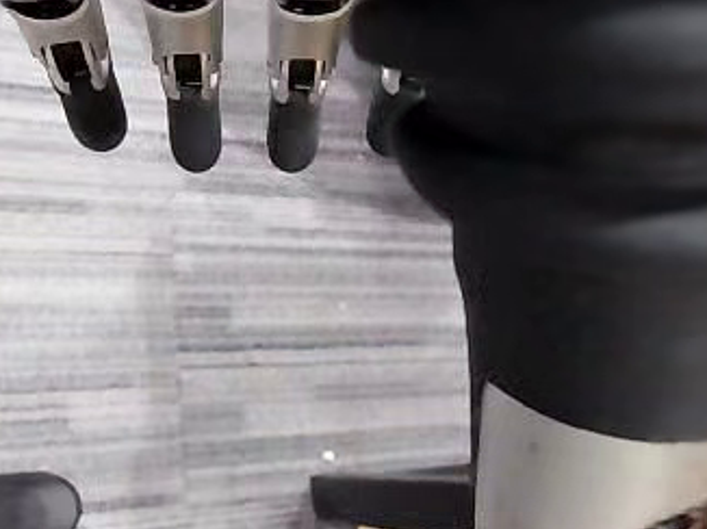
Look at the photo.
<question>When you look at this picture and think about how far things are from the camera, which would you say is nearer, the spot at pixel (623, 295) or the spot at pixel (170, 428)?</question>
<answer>Going with the spot at pixel (623, 295).</answer>
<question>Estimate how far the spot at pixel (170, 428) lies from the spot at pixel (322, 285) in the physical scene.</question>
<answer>Straight line: 0.215 metres.</answer>
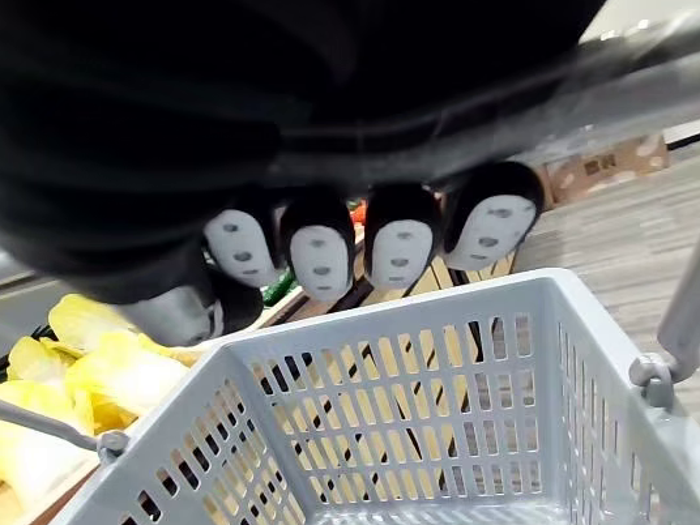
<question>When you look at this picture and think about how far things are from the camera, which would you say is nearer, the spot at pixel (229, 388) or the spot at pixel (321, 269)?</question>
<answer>Going with the spot at pixel (321, 269).</answer>
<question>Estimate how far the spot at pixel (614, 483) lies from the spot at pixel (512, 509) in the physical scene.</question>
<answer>Straight line: 0.167 metres.</answer>
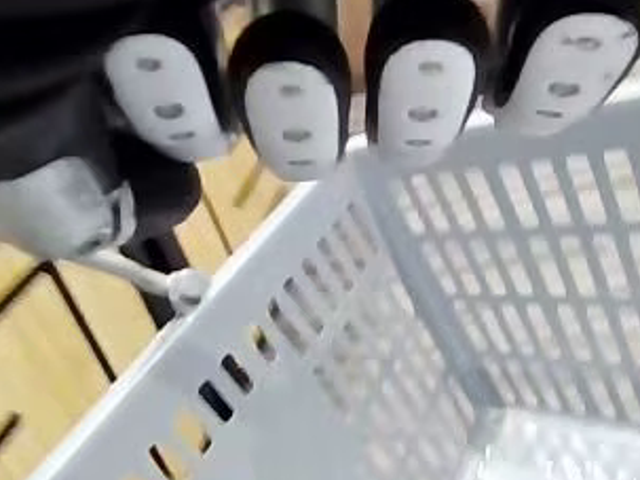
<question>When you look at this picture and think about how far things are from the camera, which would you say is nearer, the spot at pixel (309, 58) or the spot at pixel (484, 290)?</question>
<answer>Going with the spot at pixel (309, 58).</answer>
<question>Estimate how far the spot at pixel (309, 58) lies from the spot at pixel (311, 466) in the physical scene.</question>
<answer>Straight line: 0.230 metres.</answer>
